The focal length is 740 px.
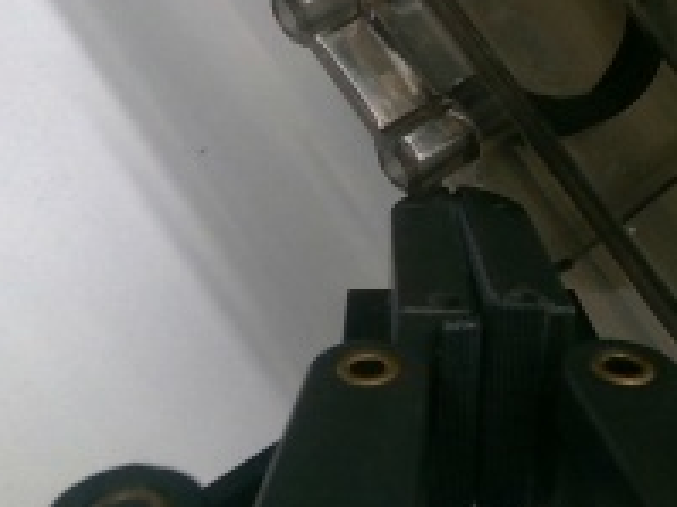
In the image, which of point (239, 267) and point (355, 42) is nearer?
point (355, 42)

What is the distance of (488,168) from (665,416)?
4.9 centimetres

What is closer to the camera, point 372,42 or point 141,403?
point 372,42

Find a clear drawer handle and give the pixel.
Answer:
(379, 76)

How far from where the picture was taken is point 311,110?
0.15 m

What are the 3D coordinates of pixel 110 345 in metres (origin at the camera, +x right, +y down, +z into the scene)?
(-0.040, 0.016, 0.135)

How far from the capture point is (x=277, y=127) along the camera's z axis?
0.15 meters

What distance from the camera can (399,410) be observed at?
0.204ft

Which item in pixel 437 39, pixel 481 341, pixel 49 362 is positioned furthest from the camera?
pixel 49 362

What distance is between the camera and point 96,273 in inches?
5.42

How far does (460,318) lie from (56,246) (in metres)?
0.09

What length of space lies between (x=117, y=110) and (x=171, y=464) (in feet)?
0.22

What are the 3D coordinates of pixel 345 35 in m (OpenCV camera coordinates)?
(0.001, -0.032, 0.107)

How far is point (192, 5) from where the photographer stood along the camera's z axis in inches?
6.02

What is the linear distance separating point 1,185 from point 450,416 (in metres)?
0.10

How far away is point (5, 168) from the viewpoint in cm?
13.9

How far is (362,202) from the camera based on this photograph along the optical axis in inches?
5.87

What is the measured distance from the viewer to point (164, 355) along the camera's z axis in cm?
13.6
